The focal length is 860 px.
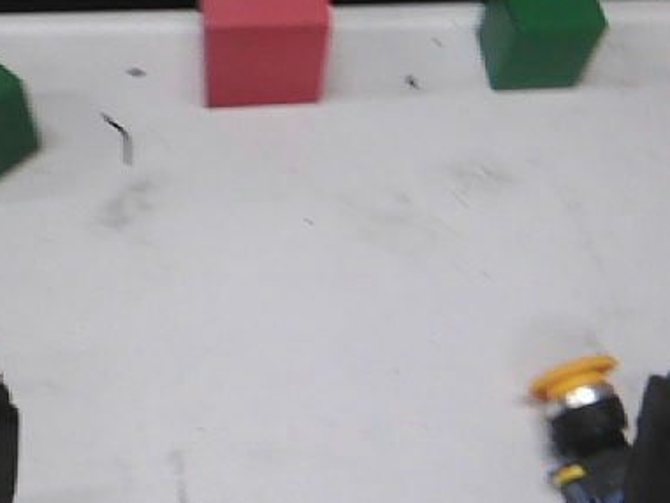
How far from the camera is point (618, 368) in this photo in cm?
38.5

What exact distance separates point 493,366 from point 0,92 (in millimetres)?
244

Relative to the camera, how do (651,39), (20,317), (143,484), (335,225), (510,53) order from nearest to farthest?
1. (143,484)
2. (20,317)
3. (335,225)
4. (510,53)
5. (651,39)

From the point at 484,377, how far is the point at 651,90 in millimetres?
205

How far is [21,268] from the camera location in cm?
38.5

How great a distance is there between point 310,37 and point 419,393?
17.1cm

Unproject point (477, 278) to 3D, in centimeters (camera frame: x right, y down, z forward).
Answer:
(6.7, 1.3, 40.3)

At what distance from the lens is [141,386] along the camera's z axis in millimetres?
361

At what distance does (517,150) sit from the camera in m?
0.44

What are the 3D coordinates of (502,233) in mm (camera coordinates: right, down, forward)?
(81, -9, 418)

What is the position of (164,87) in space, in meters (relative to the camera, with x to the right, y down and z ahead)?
(-0.088, -0.085, 0.445)

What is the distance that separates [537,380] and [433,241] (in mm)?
87

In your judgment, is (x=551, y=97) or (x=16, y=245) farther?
(x=551, y=97)

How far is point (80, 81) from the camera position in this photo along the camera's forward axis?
441mm

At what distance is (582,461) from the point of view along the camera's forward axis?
337 mm

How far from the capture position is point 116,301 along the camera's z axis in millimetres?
380

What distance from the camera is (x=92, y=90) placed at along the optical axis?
1.442 ft

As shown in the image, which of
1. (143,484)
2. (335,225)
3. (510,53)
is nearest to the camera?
(143,484)

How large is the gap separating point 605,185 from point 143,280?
0.23 meters

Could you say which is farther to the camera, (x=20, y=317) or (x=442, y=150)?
(x=442, y=150)

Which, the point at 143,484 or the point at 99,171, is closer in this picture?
the point at 143,484

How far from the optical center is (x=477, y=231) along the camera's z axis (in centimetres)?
41.7

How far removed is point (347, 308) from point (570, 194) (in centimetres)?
13.3
